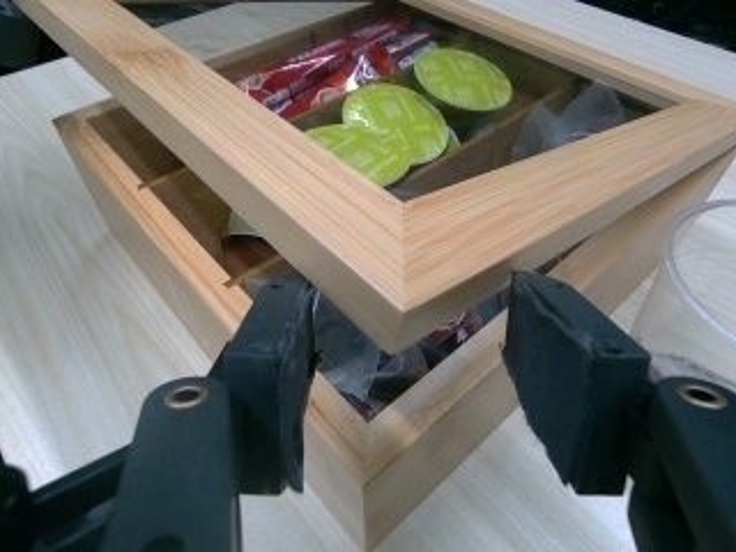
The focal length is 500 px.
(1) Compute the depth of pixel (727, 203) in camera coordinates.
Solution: 16.4cm
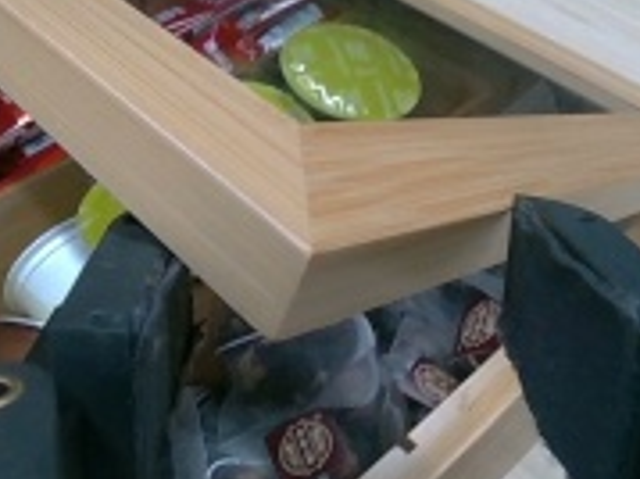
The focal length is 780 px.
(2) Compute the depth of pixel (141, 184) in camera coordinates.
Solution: 9.1cm
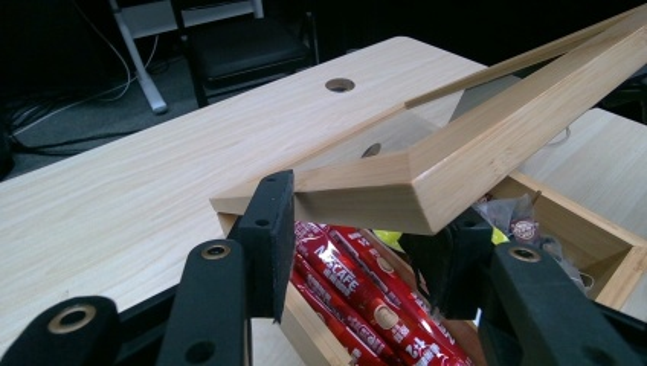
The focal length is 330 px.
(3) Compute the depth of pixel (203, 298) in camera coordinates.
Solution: 5.7cm
